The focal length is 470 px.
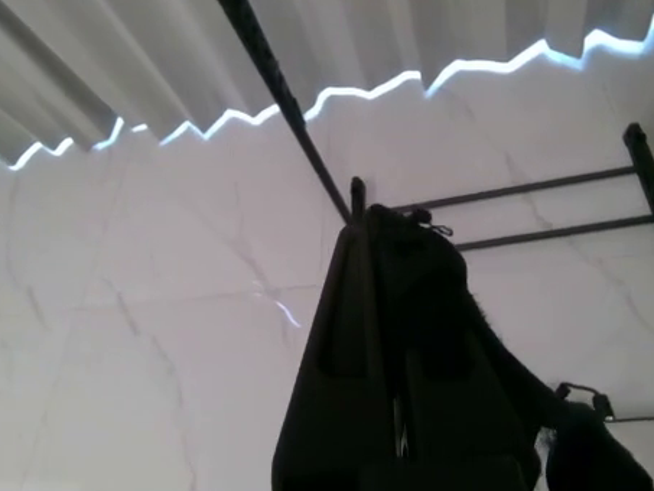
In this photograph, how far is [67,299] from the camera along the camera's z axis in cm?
147.6

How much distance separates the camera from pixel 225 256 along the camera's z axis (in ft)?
4.509

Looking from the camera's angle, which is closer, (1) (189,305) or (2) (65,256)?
(1) (189,305)

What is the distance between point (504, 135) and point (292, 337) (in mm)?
801

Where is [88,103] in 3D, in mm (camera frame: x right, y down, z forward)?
(-872, -522, 1721)

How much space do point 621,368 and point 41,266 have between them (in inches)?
67.09

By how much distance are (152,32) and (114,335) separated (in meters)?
0.910

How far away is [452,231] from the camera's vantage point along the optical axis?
3.872 ft

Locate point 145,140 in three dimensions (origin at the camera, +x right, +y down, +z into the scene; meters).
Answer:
(-0.674, -0.390, 1.748)

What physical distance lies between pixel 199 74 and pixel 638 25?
4.308 ft

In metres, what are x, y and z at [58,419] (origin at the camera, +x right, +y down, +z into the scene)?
(-0.723, 0.470, 1.266)

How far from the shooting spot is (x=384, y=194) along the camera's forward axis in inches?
51.63

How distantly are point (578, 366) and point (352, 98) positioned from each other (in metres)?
1.027

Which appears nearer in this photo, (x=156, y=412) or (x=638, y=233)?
(x=638, y=233)

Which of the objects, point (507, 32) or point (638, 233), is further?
point (507, 32)

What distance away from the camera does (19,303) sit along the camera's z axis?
5.010 feet

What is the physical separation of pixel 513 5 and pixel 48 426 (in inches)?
67.09

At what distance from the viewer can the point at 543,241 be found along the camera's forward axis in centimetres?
110.5

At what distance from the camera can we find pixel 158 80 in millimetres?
1566

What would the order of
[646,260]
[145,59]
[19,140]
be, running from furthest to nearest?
[19,140] → [145,59] → [646,260]

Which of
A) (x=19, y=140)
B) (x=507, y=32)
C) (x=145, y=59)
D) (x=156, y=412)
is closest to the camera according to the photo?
(x=156, y=412)

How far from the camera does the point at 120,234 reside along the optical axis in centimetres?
154.9

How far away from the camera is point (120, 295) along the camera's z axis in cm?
142.3
